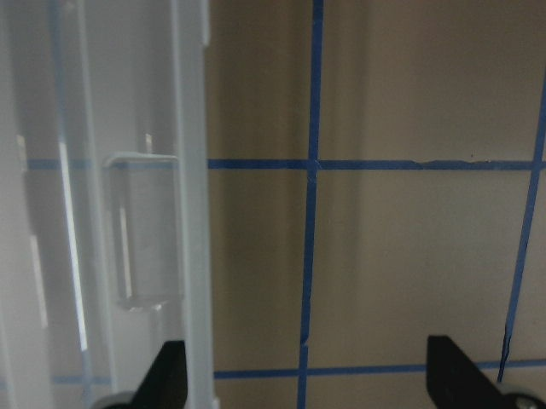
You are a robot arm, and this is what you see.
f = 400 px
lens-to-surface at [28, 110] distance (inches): 14.5
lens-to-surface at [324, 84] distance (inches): 15.0
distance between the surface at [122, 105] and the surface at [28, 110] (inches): 3.4
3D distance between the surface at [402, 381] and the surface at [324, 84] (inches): 13.6
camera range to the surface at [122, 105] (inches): 14.7
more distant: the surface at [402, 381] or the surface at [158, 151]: surface at [402, 381]
